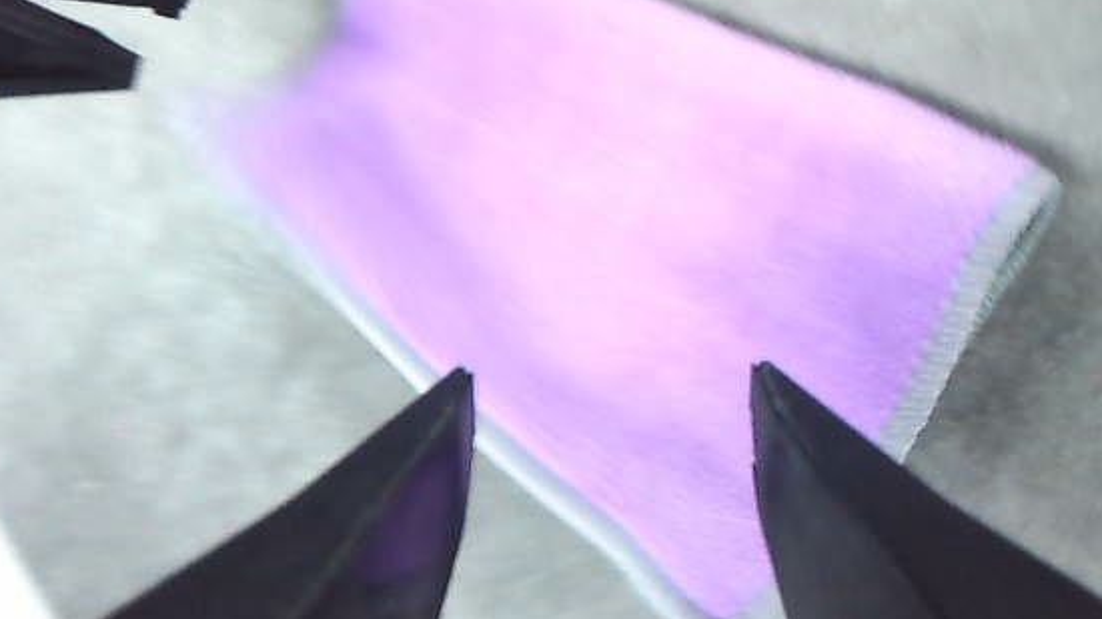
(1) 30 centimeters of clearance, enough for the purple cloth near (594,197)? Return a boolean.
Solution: True
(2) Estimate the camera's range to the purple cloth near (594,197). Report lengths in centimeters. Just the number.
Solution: 24.9
